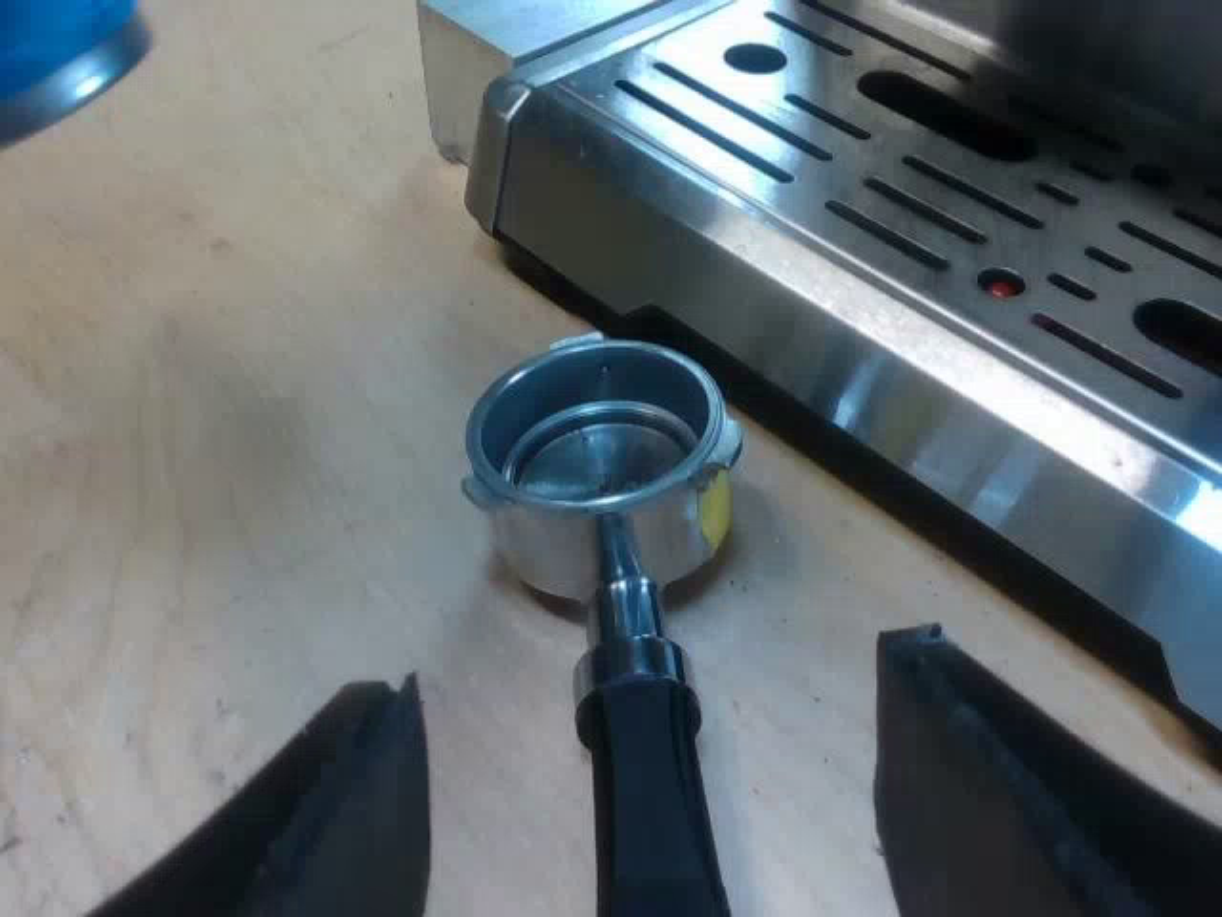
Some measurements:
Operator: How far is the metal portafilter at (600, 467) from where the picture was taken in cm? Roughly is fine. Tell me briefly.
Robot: 28 cm, roughly.
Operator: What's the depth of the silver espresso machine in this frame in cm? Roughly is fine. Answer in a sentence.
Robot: I'd say 29 cm.
